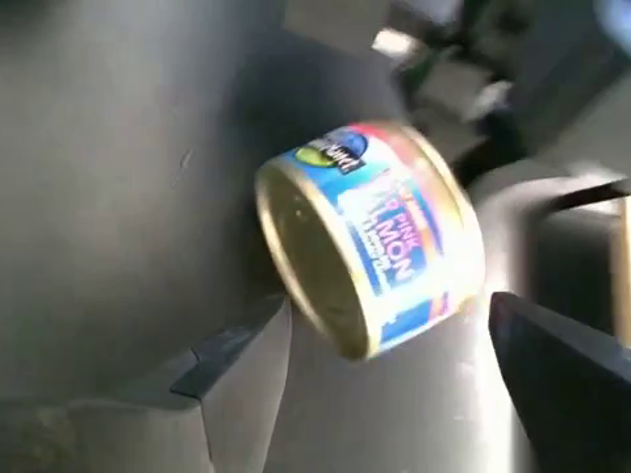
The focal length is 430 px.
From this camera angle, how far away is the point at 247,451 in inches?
2.98

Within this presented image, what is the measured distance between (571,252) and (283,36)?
23.0 centimetres

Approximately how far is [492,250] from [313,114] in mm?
132

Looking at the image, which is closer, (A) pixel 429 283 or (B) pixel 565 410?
(B) pixel 565 410

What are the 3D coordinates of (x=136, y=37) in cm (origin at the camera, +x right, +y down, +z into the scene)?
(-7.2, -8.1, 18.0)

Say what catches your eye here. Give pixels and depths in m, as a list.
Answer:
- can (368, 237): 0.119 m

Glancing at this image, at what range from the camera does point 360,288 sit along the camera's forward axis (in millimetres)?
118

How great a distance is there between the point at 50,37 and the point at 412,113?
138 mm

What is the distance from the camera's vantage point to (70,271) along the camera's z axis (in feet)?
0.530

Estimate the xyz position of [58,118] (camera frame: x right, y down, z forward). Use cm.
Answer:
(-9.4, -4.3, 16.6)

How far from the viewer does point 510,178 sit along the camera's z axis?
0.542 ft

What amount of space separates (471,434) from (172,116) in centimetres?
21.8

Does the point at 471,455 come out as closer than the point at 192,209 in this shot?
No

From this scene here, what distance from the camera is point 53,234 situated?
16.1 centimetres

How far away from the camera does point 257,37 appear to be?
201 millimetres

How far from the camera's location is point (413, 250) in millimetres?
122

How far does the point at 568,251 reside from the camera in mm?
276

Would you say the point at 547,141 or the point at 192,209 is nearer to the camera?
the point at 547,141
